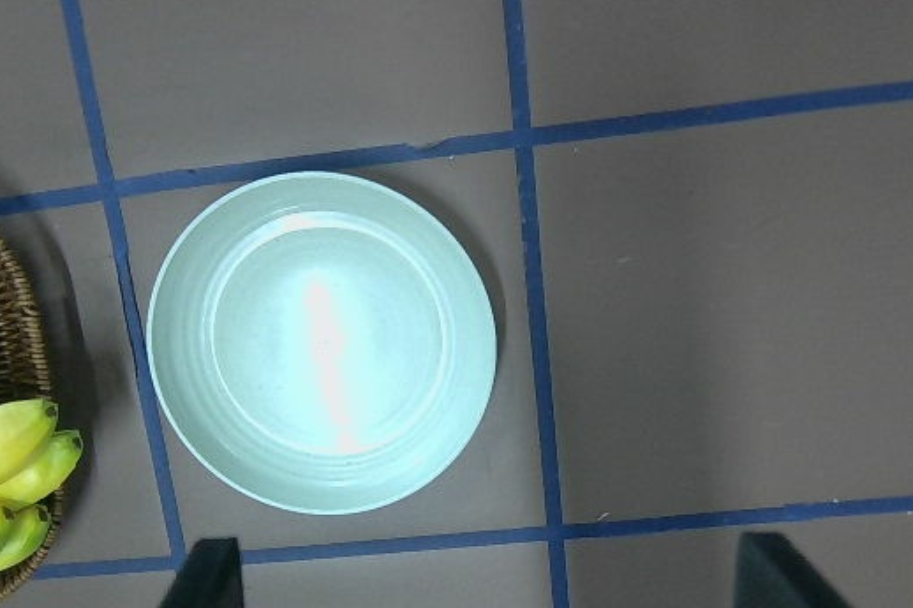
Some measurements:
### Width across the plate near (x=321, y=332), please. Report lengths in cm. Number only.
19.7

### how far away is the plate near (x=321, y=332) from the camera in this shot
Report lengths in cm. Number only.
48.0

